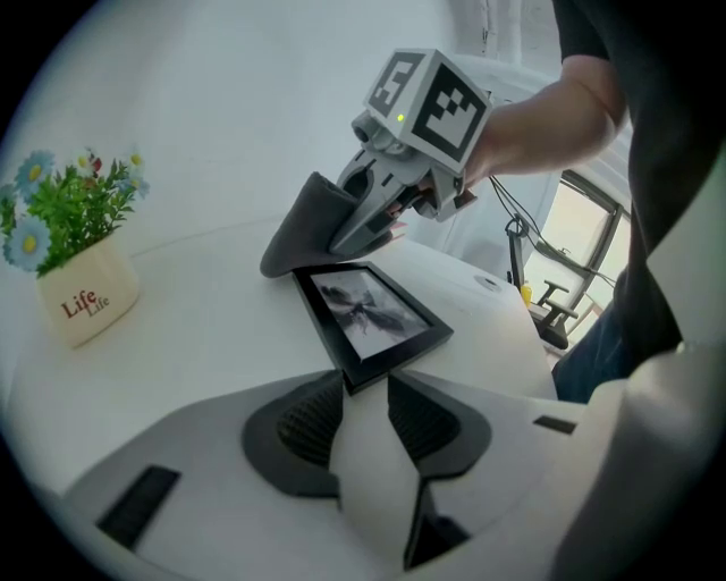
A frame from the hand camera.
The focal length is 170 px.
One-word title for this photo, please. Dusting
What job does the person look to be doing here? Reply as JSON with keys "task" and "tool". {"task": "wiping a picture frame with a cloth", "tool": "hand-held gripper"}
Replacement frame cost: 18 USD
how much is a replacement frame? 18 USD
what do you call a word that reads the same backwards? A palindrome
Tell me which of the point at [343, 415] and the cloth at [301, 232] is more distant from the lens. the cloth at [301, 232]
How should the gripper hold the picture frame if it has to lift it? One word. Gently
